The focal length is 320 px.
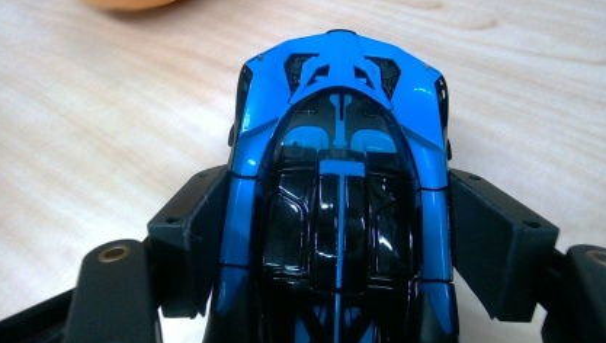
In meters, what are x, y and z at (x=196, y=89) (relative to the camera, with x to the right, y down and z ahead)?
(-0.061, -0.047, 0.182)

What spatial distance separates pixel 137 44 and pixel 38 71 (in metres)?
0.064

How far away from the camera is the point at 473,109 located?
6.44 inches

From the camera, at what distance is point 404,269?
0.072 m

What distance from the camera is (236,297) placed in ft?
0.232

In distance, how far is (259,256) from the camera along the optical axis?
75mm

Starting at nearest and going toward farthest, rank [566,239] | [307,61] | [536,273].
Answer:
[536,273] → [307,61] → [566,239]

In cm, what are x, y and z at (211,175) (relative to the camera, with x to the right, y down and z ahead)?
(-2.4, 0.1, 8.2)

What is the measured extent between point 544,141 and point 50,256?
250 millimetres

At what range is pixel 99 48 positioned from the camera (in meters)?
0.199

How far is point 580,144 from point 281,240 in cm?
16.2

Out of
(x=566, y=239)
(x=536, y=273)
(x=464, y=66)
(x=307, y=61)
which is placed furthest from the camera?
(x=464, y=66)

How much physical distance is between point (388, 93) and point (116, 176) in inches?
5.85

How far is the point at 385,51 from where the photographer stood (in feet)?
0.302

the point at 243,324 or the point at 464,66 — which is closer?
the point at 243,324

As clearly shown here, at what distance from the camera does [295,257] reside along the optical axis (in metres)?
0.073

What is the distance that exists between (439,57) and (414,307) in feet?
0.492

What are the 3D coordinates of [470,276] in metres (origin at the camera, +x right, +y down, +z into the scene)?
(0.041, 0.026, 0.076)

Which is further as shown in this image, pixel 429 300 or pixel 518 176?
pixel 518 176

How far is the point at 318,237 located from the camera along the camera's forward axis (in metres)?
0.072

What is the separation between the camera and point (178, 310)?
67 millimetres

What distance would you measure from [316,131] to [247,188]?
2.3 cm

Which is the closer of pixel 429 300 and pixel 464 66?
pixel 429 300
